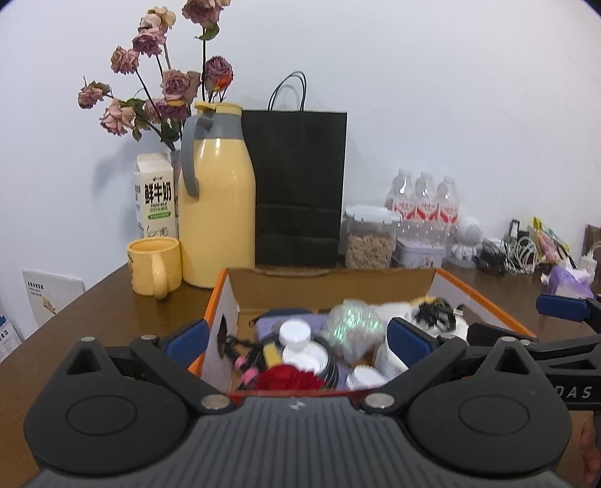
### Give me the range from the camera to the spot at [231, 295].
35.8 centimeters.

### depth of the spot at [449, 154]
62.8 centimeters.

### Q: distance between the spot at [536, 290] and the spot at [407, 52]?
67.8 centimeters.

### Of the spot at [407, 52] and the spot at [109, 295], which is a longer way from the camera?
The spot at [407, 52].

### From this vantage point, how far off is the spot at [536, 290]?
49.4 centimeters.

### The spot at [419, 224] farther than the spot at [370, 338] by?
37.7 centimeters.

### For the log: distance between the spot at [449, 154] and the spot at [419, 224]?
21.3 centimeters.

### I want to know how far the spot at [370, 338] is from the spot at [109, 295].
41.4 centimeters.

